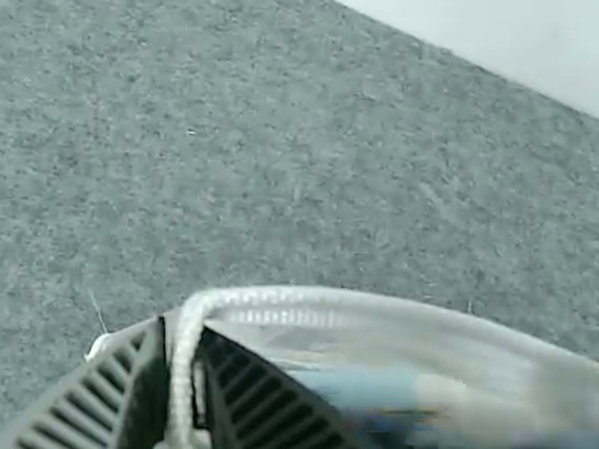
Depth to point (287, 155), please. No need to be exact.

approximately 38cm

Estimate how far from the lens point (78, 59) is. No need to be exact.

approximately 37cm

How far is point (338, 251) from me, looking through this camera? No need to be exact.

approximately 35cm

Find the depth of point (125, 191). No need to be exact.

approximately 34cm

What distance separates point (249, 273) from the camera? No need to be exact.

approximately 34cm

